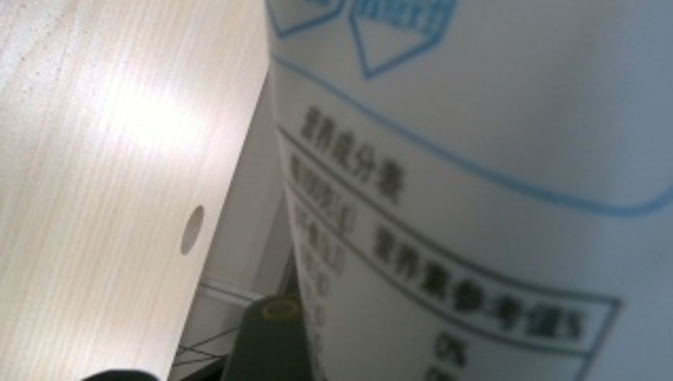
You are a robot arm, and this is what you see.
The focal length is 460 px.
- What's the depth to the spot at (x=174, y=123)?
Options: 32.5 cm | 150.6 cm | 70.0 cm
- 32.5 cm
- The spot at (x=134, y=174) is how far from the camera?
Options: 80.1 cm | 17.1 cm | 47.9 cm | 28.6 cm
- 28.6 cm
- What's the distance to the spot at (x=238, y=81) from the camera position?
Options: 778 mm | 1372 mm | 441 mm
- 441 mm
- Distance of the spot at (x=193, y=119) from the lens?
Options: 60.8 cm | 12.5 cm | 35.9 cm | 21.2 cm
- 35.9 cm
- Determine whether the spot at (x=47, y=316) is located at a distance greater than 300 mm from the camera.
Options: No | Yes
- No
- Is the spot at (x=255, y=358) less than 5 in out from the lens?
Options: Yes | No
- Yes
